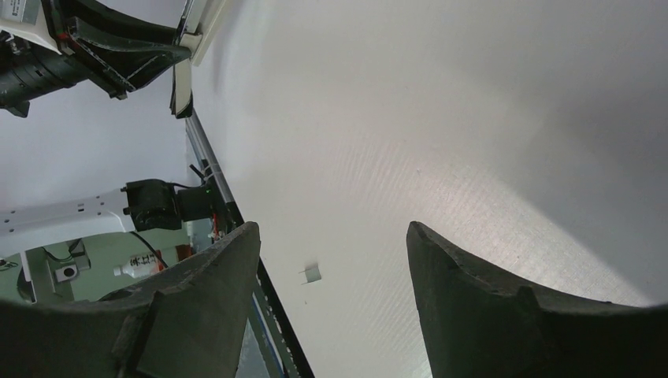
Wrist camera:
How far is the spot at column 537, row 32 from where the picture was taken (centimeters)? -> around 13.1 centimeters
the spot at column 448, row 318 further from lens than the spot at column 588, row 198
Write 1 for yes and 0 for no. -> 0
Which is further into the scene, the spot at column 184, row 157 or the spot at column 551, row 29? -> the spot at column 184, row 157
